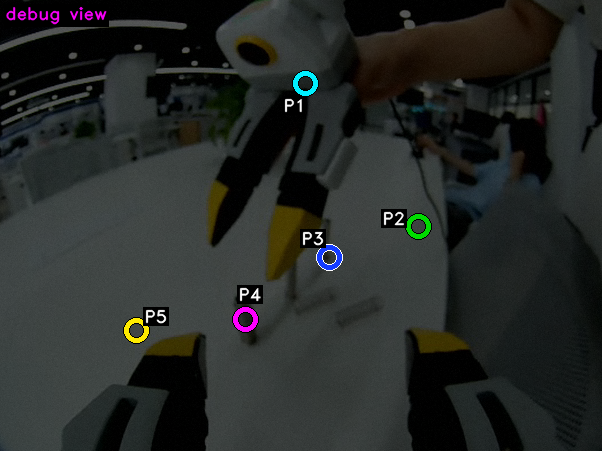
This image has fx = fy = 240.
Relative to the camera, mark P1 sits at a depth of 14 cm.
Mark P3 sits 34 cm from the camera.
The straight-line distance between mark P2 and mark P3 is 21 cm.
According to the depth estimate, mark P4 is 19 cm from the camera.
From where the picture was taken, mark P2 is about 43 cm away.
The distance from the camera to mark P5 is 20 cm.
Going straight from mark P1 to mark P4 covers 19 cm.
